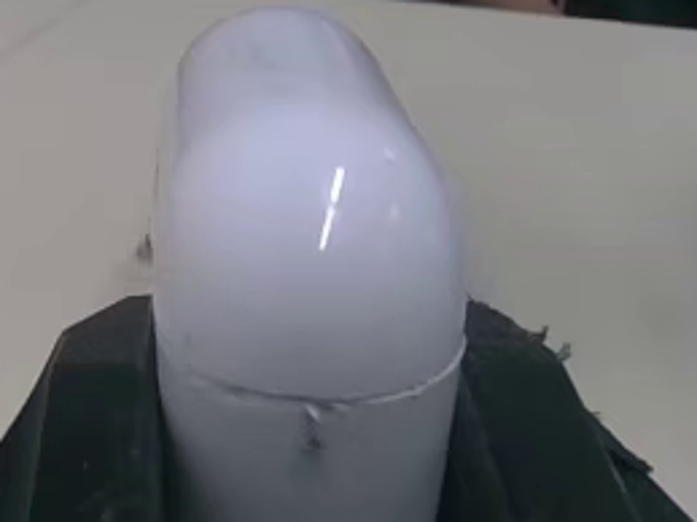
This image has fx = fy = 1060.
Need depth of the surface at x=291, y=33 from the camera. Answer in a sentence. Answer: The surface at x=291, y=33 sits about 79 millimeters away.
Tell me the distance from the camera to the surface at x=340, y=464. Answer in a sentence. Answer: The surface at x=340, y=464 sits about 68 millimeters away.
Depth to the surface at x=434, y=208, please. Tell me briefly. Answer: Roughly 70 millimeters.
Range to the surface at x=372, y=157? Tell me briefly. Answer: Approximately 68 millimeters.
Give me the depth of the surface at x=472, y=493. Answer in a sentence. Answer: I'd say 69 millimeters.
